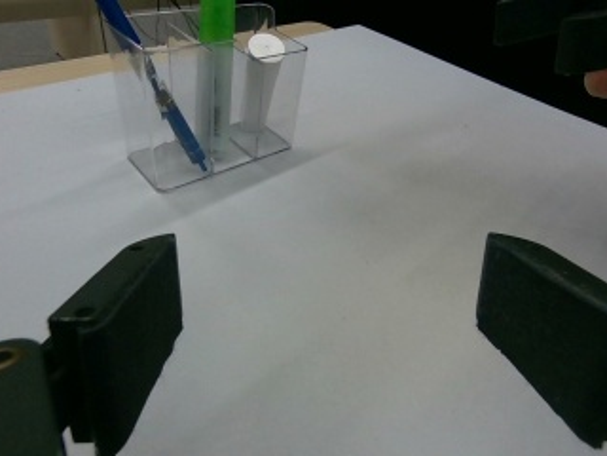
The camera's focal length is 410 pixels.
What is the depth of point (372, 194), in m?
0.330
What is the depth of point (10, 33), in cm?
201.6
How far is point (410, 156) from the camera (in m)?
0.381
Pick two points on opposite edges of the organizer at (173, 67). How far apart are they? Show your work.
True size ≈ 13.3 cm
Edge pixels: (121, 107), (302, 76)
Size in pixels = √((302 - 121)² + (107 - 76)²) = 184 px
